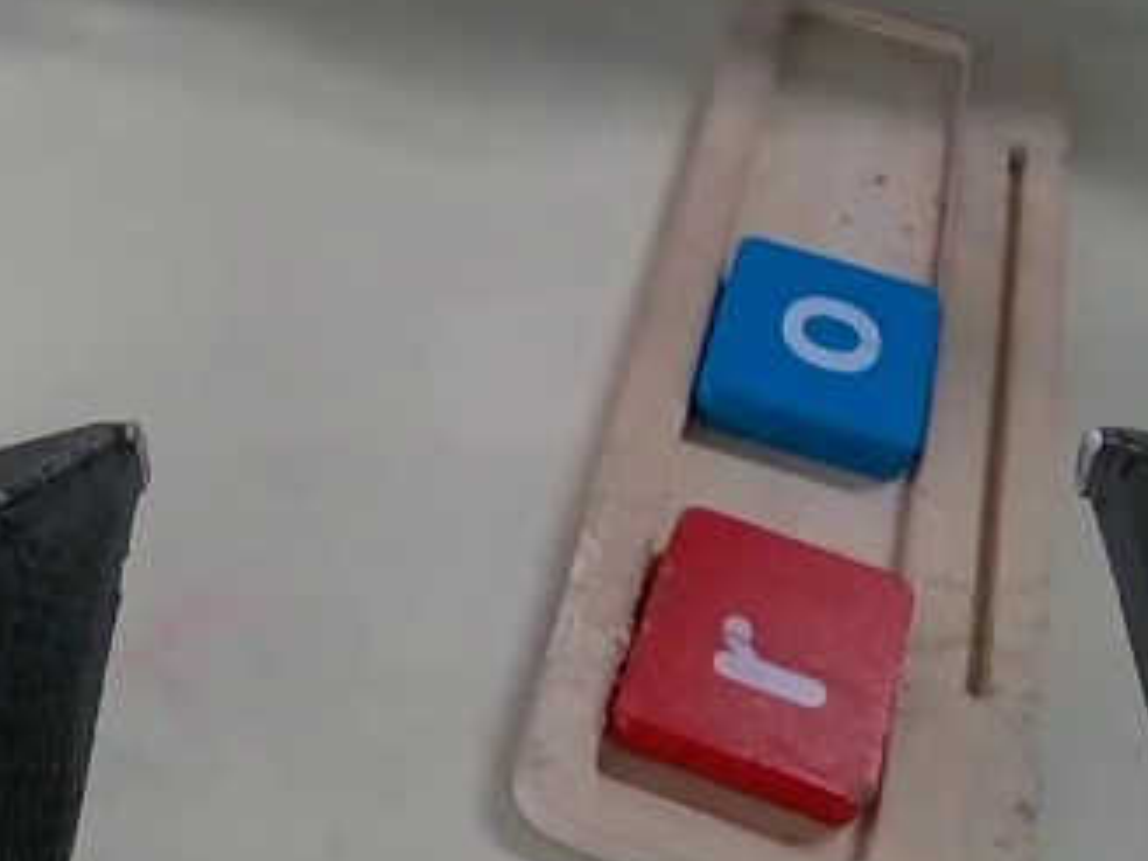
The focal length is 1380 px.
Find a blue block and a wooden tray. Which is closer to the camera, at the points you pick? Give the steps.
Blue block: pixel (820, 344), depth ≈ 19.4 cm
Wooden tray: pixel (890, 145), depth ≈ 23.3 cm
Depths: 19.4 < 23.3
Closer: blue block
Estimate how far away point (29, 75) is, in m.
0.220
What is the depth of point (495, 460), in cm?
18.6
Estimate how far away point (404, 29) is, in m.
0.237
